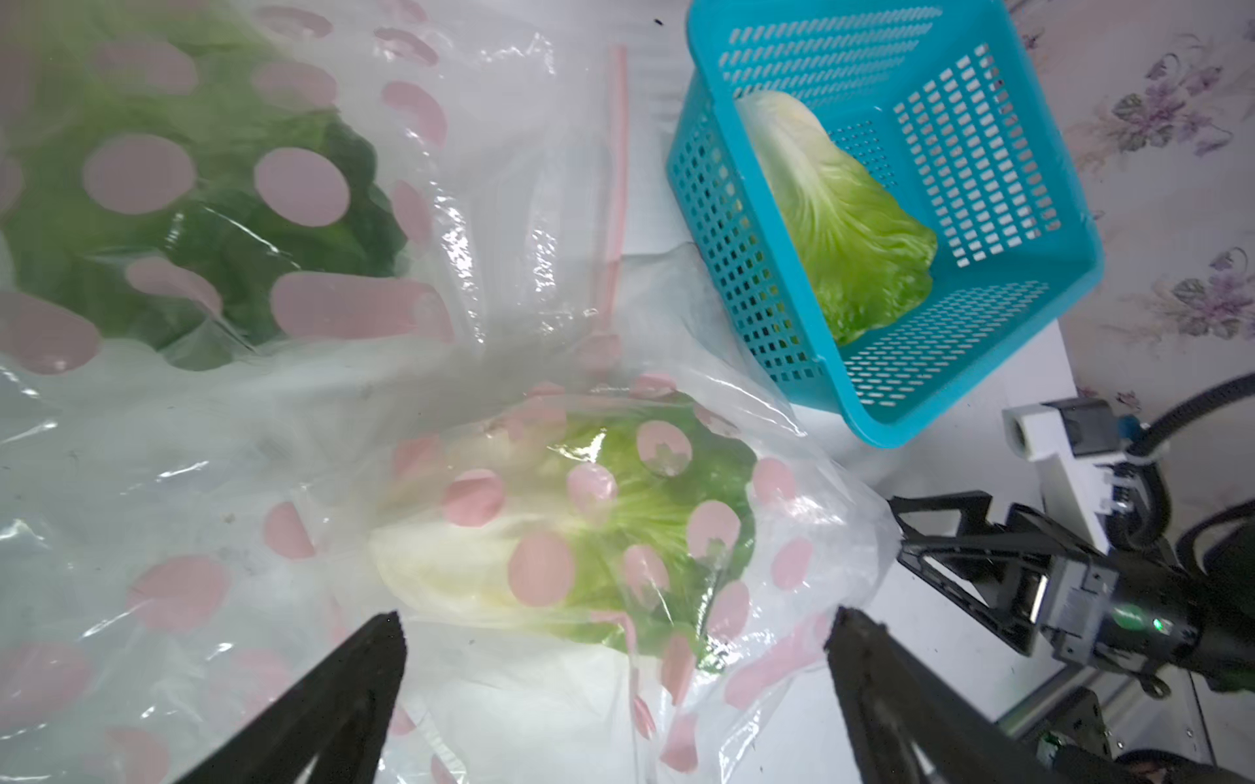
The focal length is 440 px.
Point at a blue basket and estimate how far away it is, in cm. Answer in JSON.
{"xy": [912, 77], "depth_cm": 42.6}
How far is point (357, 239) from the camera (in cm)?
15.7
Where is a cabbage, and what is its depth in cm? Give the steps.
Pixel: (865, 249)
Edge pixels: (811, 112), (897, 318)
Size in the image = sqrt((897 - 811)^2 + (318 - 112)^2) = 223 px
Real size: about 14.4 cm
Depth = focal length * real size / size in the image = 440 * 14.4 / 223 = 28.4 cm
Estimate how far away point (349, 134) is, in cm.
16.5
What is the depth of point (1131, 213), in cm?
52.7
